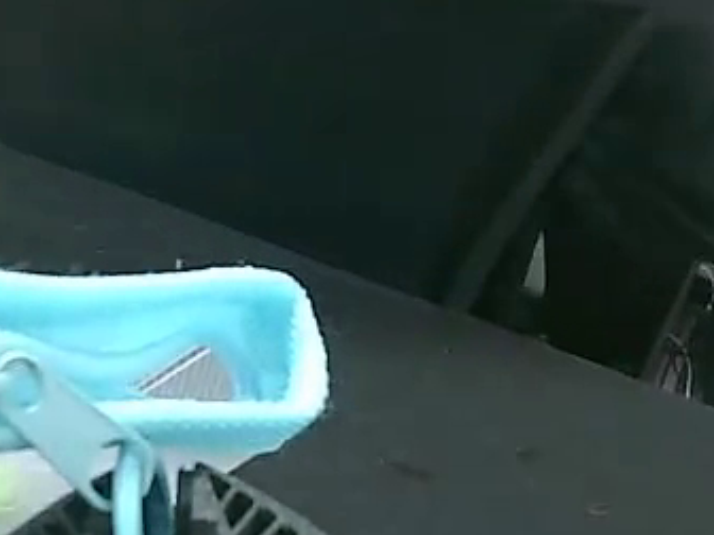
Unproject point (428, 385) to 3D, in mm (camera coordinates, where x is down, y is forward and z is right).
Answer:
(48, 398, 29)

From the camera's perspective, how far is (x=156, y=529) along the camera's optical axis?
0.410 feet

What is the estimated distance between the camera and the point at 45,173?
50.1cm

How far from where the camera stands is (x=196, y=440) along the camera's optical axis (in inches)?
5.29

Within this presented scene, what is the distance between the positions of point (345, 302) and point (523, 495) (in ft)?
0.407

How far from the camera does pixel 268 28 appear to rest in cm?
47.1

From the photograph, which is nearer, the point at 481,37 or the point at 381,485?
the point at 381,485

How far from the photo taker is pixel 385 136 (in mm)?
488

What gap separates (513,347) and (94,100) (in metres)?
0.268

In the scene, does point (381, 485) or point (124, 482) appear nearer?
point (124, 482)

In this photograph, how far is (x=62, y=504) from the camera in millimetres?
117

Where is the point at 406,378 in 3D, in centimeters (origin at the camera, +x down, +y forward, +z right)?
(4.6, 39.9, 2.0)

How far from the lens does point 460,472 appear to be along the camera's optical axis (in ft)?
1.177

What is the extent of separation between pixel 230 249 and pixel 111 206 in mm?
68

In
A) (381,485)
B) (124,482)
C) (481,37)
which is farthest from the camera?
(481,37)

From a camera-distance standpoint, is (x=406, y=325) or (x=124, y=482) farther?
(x=406, y=325)

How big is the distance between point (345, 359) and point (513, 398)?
0.070 metres

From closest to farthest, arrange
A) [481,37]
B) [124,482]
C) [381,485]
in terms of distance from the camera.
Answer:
[124,482], [381,485], [481,37]

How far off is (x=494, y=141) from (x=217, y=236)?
0.461 feet

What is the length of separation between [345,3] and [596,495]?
0.240 meters

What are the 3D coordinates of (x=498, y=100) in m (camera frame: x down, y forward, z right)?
(-0.076, 0.460, 0.064)

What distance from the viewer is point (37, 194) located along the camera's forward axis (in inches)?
18.90

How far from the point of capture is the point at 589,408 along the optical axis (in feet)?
1.334
